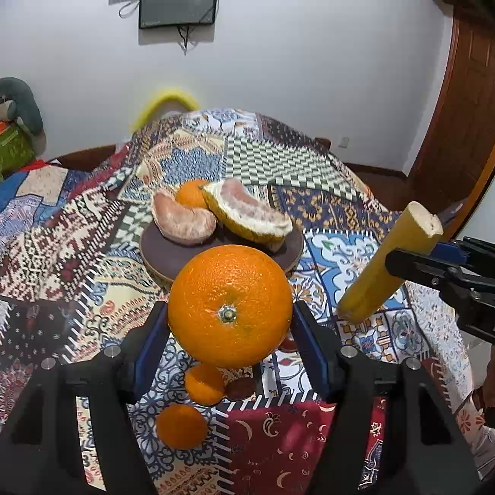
- By the rule that equal-sized things look smaller with distance, which of two equal-sized objects at these positions would seem largest, the large orange seen at [230, 305] or the small orange seen at [189, 196]?
- The large orange.
- Moving the dark brown plate seen at [164, 256] which way, right or left, would make it less off-centre in the picture?
- Right.
- Scanning the photo from top to bottom, do you reach the small orange seen at [189, 196] before the large orange seen at [230, 305]?
- Yes.
